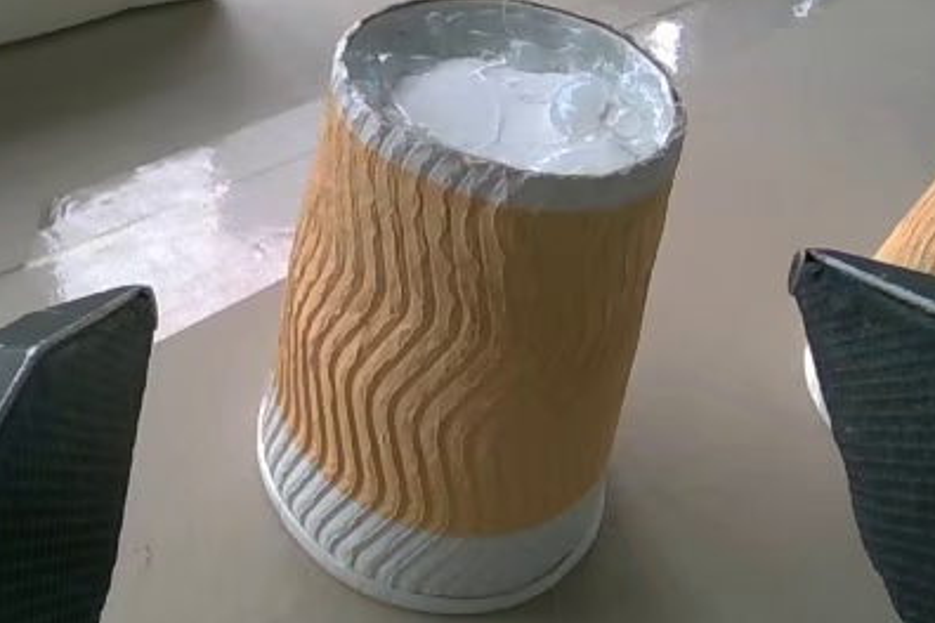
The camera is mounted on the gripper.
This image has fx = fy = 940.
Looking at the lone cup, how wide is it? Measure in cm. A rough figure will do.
6
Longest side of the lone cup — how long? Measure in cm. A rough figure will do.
10
